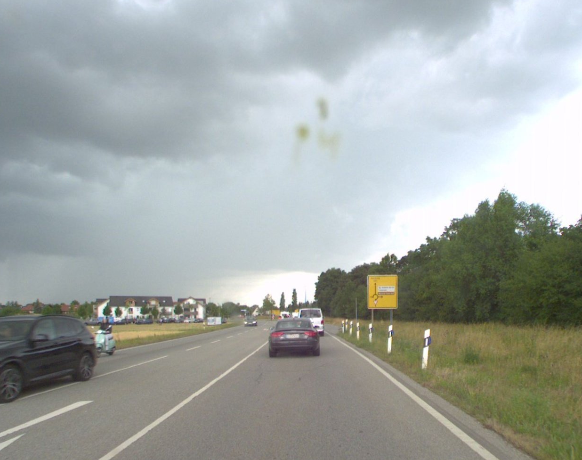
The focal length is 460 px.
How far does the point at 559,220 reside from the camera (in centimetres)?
3428

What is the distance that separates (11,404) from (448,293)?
102 ft

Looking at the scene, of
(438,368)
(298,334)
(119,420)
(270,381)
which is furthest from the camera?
(298,334)

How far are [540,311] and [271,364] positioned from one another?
17870 millimetres

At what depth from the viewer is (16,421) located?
22.1 ft

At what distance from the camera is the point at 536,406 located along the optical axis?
571 centimetres

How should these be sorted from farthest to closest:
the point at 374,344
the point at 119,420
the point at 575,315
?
1. the point at 575,315
2. the point at 374,344
3. the point at 119,420

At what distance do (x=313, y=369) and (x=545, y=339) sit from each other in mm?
9502

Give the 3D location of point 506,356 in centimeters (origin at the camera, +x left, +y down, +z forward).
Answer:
(-619, 353, 1240)

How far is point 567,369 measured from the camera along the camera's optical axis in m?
9.27

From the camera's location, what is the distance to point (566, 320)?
2339 cm

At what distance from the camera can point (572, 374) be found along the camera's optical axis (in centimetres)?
902

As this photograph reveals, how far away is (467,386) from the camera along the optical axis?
336 inches

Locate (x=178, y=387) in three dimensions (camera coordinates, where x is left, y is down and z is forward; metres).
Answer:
(2.42, 3.36, 9.56)

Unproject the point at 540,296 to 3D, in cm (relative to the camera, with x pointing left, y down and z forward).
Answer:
(-1352, 354, 2389)

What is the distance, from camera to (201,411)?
693 centimetres

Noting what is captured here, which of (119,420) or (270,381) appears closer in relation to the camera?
(119,420)

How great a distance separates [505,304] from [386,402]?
27445mm

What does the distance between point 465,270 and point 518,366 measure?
21.9 meters

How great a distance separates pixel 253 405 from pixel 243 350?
40.4 feet

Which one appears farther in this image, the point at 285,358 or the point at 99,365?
the point at 285,358

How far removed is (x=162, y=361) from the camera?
15793mm

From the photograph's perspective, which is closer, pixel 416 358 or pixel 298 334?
pixel 416 358
